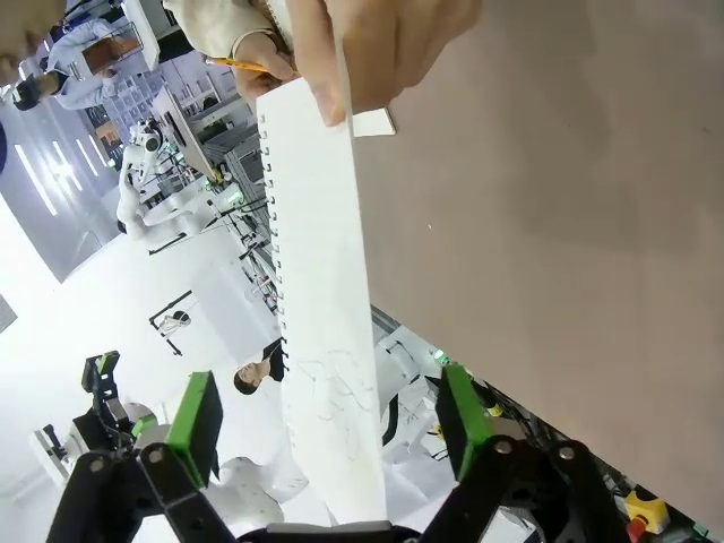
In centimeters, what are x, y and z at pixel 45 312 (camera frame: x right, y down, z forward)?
(-218.6, 21.3, 223.6)

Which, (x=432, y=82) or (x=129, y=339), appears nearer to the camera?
(x=432, y=82)

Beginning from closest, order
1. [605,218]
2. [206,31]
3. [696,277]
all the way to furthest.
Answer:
[696,277] → [605,218] → [206,31]

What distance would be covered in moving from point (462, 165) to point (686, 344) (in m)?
0.226

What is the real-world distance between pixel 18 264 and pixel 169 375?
4.588ft

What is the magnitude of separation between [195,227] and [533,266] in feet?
6.985

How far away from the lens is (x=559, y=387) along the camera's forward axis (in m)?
0.395

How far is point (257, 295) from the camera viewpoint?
2578 mm

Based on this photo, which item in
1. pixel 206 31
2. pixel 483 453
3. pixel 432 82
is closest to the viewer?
pixel 483 453

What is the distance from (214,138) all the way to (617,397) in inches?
98.59

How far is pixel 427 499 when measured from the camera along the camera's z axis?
0.925 m

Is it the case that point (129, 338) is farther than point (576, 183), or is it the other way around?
point (129, 338)

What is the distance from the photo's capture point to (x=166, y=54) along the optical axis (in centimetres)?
137.4

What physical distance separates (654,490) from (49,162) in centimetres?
376.7

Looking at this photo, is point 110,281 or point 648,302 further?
point 110,281

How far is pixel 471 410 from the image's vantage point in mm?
118

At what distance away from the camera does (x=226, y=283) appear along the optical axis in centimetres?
252.5

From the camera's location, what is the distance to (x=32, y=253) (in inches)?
86.67

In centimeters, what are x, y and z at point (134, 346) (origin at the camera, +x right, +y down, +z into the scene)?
(-150.6, 42.7, 240.4)

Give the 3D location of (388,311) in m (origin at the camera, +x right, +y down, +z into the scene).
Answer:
(0.047, 0.054, 0.750)

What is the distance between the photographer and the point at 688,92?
135 millimetres

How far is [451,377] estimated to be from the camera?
0.136 m

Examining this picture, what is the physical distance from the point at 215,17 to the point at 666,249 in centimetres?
56.4
